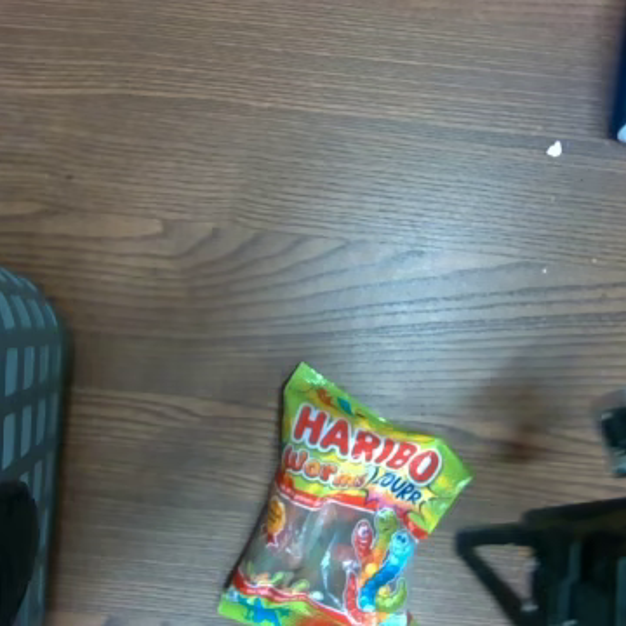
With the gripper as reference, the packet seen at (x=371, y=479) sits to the right.
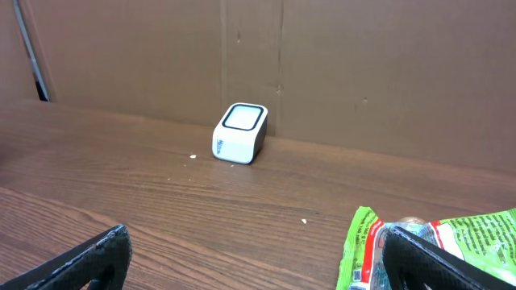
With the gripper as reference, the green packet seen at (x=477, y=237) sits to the right.
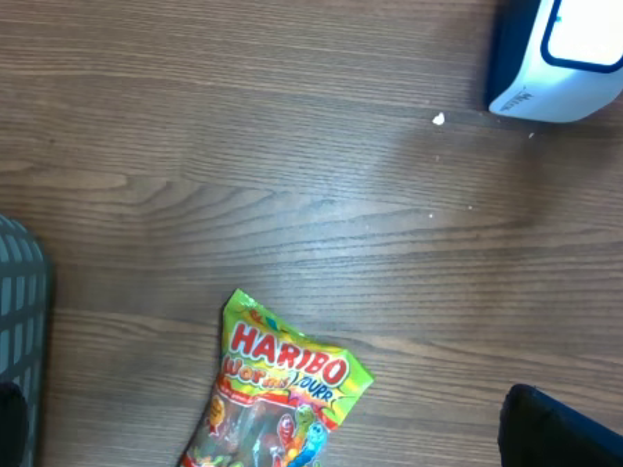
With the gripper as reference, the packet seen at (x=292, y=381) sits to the right.
